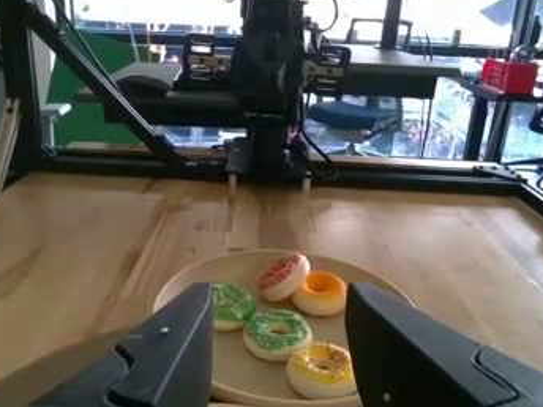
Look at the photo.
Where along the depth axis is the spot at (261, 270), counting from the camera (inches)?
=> Roughly 18.0 inches.
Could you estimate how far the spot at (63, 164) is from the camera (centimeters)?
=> Estimated at 76.5 centimeters.
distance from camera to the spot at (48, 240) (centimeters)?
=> I'd say 53.7 centimeters.
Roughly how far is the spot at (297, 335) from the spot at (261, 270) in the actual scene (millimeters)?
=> ~103 millimeters
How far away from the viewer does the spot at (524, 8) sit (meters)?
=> About 3.486 meters from the camera.
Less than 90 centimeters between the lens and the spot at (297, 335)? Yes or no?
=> yes
